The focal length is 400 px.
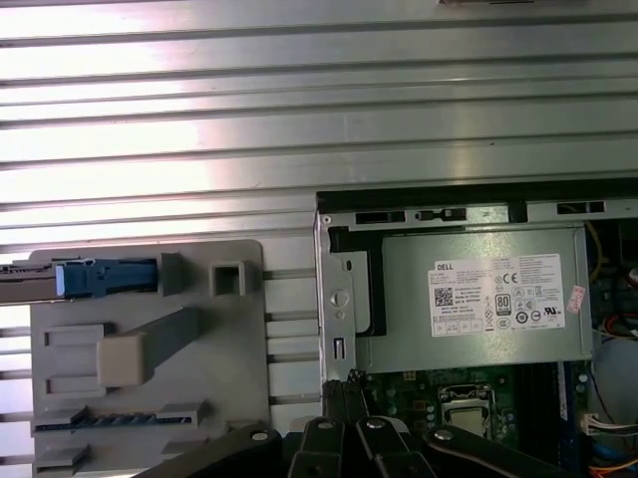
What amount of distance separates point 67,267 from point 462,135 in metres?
0.349

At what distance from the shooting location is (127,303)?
1.203ft

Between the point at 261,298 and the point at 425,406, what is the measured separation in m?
0.179

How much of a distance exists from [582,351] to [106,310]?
378 mm

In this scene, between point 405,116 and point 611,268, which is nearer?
point 611,268

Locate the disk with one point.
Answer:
(101, 278)

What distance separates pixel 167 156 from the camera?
380 millimetres

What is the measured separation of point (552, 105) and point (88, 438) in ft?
1.803

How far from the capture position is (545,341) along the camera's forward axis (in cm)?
22.2

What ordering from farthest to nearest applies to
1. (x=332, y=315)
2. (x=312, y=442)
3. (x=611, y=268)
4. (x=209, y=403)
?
(x=209, y=403) > (x=611, y=268) > (x=332, y=315) > (x=312, y=442)

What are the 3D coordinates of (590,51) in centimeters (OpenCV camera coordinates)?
(27.2, -19.3, 39.1)

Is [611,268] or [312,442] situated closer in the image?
[312,442]

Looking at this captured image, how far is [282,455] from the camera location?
10.5 cm

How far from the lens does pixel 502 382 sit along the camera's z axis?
360 millimetres

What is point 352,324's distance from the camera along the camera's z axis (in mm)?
208

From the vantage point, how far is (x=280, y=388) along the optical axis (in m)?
0.373

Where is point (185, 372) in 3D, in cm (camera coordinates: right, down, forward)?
(-12.4, 12.1, 36.7)

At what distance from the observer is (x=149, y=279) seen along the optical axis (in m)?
0.323
